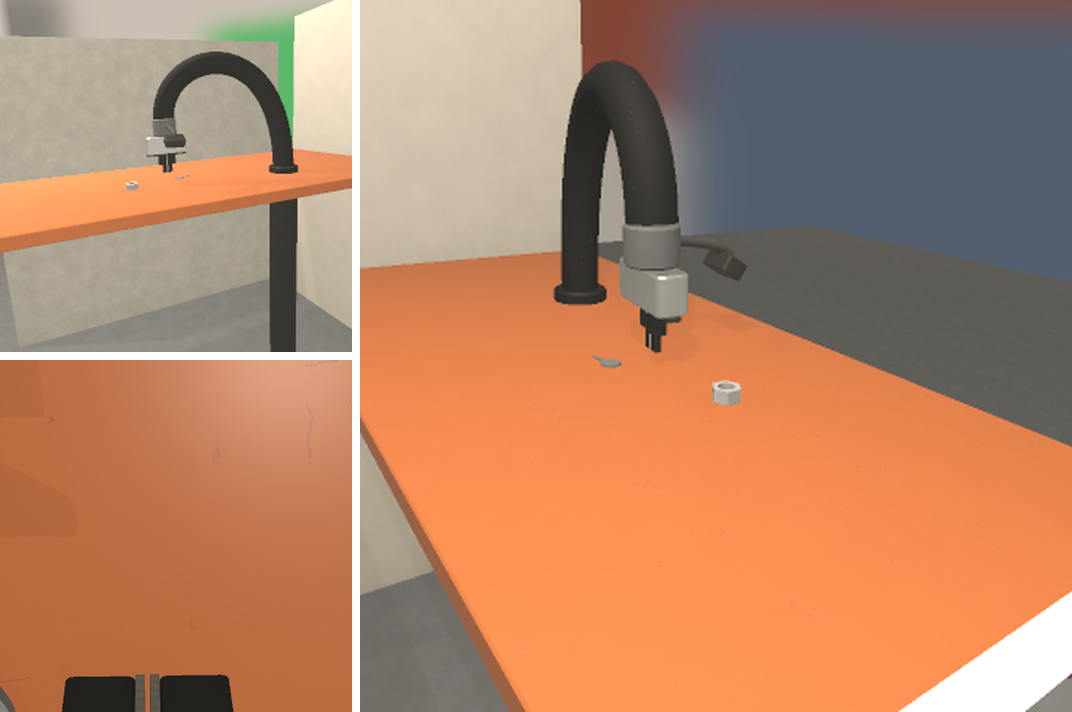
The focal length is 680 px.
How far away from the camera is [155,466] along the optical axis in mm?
136

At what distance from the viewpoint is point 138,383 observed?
126 millimetres

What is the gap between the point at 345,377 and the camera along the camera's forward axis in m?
0.127

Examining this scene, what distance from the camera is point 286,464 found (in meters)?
0.137

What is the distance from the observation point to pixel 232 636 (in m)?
0.161

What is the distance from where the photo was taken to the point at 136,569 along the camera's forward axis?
0.491 feet

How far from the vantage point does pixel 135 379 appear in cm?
12.6

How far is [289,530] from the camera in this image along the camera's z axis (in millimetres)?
145

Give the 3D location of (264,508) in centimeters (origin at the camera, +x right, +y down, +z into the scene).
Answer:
(1.9, -0.6, 14.2)

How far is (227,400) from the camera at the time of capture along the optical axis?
0.129m
